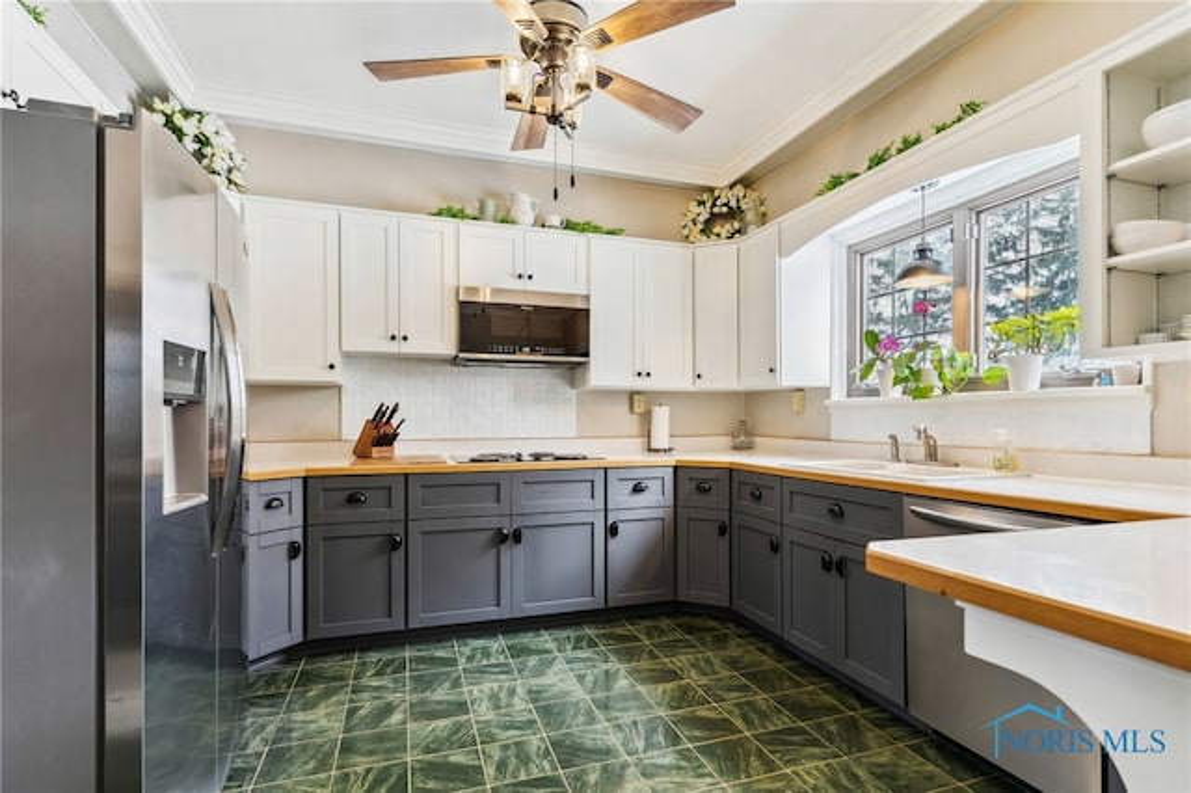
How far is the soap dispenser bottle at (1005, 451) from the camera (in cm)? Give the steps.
Edge pixels: (1003, 428), (1003, 472)
Physical size: about 17.2 cm
Size in pixels = 472 - 428 = 44 px
Focal length: about 590 px
Depth = focal length * physical size / size in pixels = 590 * 17.2 / 44 = 230.6 cm
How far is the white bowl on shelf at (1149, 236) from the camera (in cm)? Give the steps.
Edge pixels: (1110, 240), (1187, 226)
Physical size: about 22.6 cm
Size in pixels = sqrt((1187 - 1110)^2 + (240 - 226)^2) = 78 px
Depth = focal length * physical size / size in pixels = 590 * 22.6 / 78 = 170.9 cm
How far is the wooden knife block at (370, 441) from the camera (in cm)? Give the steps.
Edge pixels: (352, 448), (394, 448)
Physical size: about 22.6 cm
Size in pixels = 394 - 352 = 42 px
Depth = focal length * physical size / size in pixels = 590 * 22.6 / 42 = 317.5 cm
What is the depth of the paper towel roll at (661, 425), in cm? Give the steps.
Edge pixels: (659, 403), (659, 452)
Physical size: about 31.4 cm
Size in pixels = 452 - 403 = 49 px
Depth = focal length * physical size / size in pixels = 590 * 31.4 / 49 = 378.1 cm
